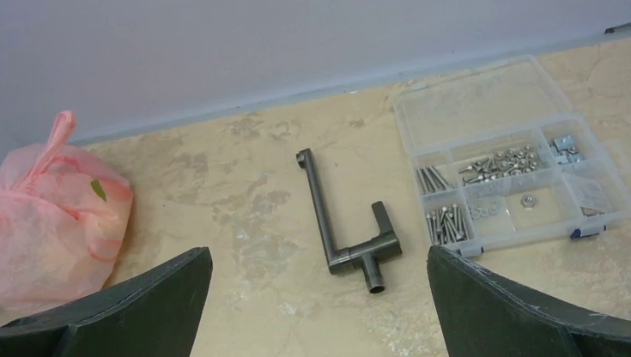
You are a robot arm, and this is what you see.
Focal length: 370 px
Input: Tell me whether point 503,323 is closer to the camera than point 626,300.
Output: Yes.
Input: Please estimate how far point 383,204 lies from point 626,300. Tell me briefly.
Output: The 3D distance between point 383,204 and point 626,300 comes to 25.8 centimetres.
Input: Checking: how far is point 72,186 from my camera right now? Tell me briefly.
Output: The camera is separated from point 72,186 by 54.4 centimetres.
Input: What's the depth of point 328,210 in this frame? Tell me briefly.
Output: The photo places point 328,210 at a depth of 50.2 centimetres.
Input: Need the farther of point 383,204 and point 193,62 from the camera. Use a full sentence.
Output: Comparing how far point 383,204 and point 193,62 are from the camera, the farther is point 193,62.
